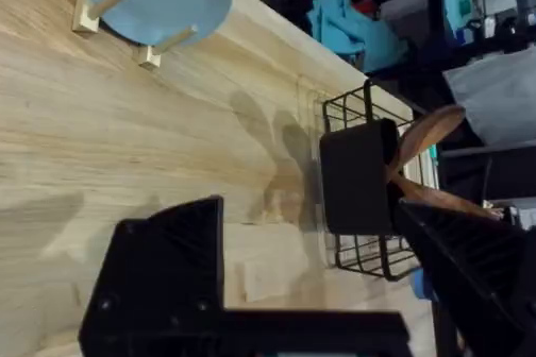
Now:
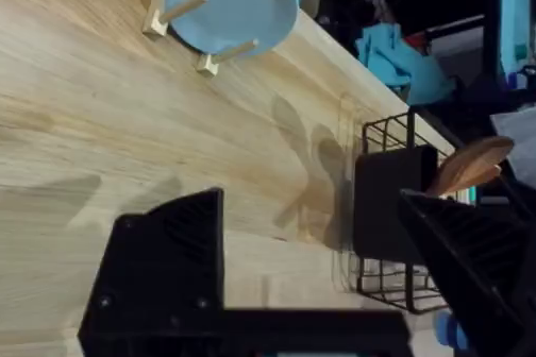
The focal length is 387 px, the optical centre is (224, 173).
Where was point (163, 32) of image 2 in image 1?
[95, 28]
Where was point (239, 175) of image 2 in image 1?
[199, 167]
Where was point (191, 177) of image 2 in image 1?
[148, 176]
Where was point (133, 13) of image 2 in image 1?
[59, 11]
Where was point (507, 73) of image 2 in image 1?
[455, 30]
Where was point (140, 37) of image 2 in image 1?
[71, 36]
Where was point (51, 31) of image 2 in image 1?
out of view
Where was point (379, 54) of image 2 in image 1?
[331, 24]
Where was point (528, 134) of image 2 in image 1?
[478, 87]
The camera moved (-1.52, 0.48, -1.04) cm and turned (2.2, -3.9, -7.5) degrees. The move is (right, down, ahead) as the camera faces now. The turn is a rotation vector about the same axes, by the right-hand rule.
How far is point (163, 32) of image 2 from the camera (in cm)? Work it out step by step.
Same point in image 1: (95, 28)
Lens distortion: small
With the camera's turn undone = (95, 28) rotated by (-2.2, 3.9, 7.5) degrees = (143, 34)
Disparity in x = 143 − 163 = -20 px
Pixels from centre = 143 − 224 = -81 px
Depth = (focal length × move right − pixels from centre × move ahead) / disparity = (387 × (-1.52) − (-81) × (-1.04)) / (-20) = (-588.24 − 84.24) / (-20) = -672.48 / (-20) = 33.6 cm
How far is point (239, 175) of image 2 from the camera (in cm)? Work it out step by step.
Same point in image 1: (199, 167)
Lens distortion: small
With the camera's turn undone = (199, 167) rotated by (-2.2, 3.9, 7.5) degrees = (225, 180)
Disparity in x = 225 − 239 = -14 px
Pixels from centre = 225 − 224 = 1 px
Depth = (focal length × move right − pixels from centre × move ahead) / disparity = (387 × (-1.52) − 1 × (-1.04)) / (-14) = (-588.24 − (-1.04)) / (-14) = -587.2 / (-14) = 41.9 cm
